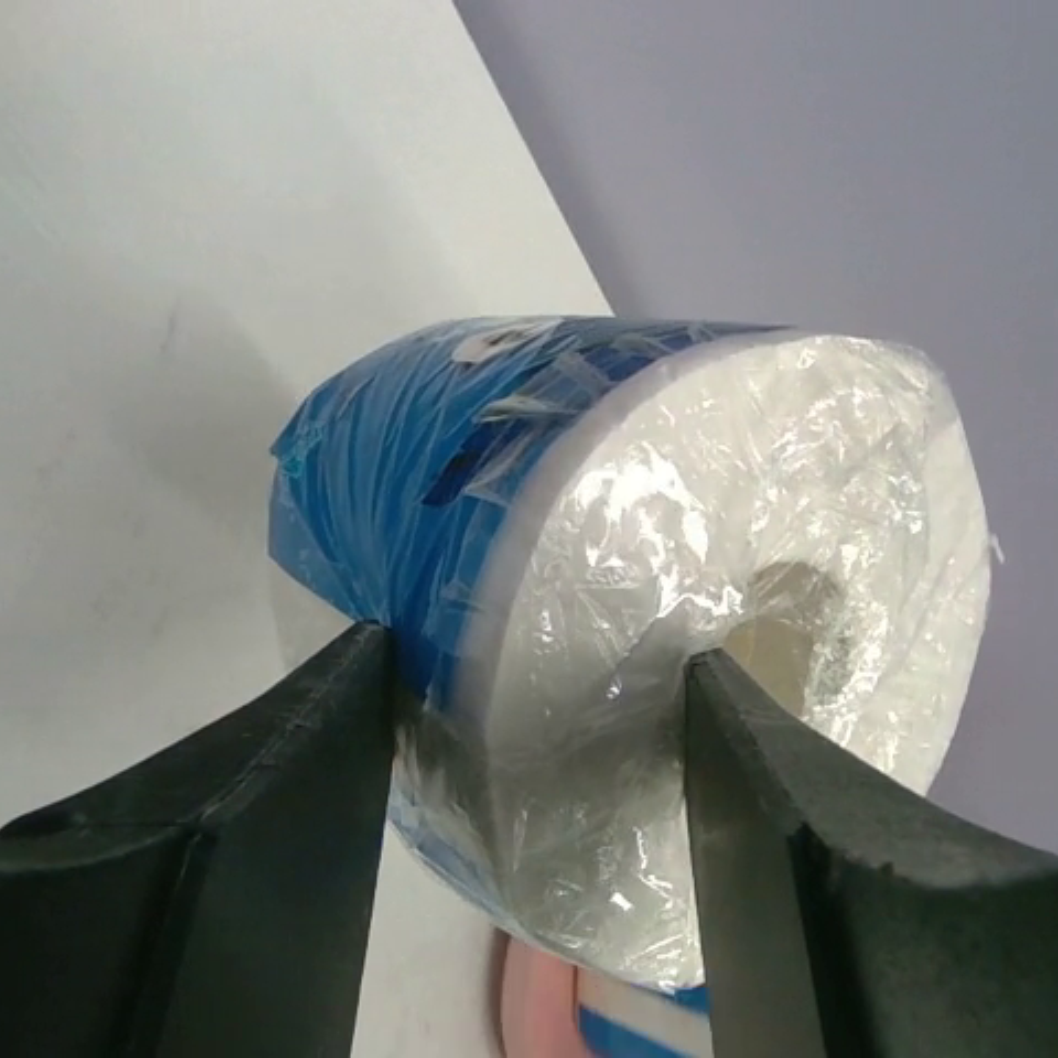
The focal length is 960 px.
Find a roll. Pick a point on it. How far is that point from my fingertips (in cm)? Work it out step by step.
Where the fingertips would meet: at (539, 649), depth ≈ 14.9 cm
Roll: at (594, 497), depth ≈ 12.0 cm
Ahead = object depth - fingertip depth = 12.0 - 14.9 = -2.9 cm
Right of the fingertips ≈ 0.8 cm
Down from the fingertips ≈ -2.2 cm
Total distance = √(ahead² + right² + down²) = √((-2.9)² + 0.8² + (-2.2)²) = 3.7 cm
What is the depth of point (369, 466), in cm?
15.4
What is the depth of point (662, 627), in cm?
12.9
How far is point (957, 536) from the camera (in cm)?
16.2
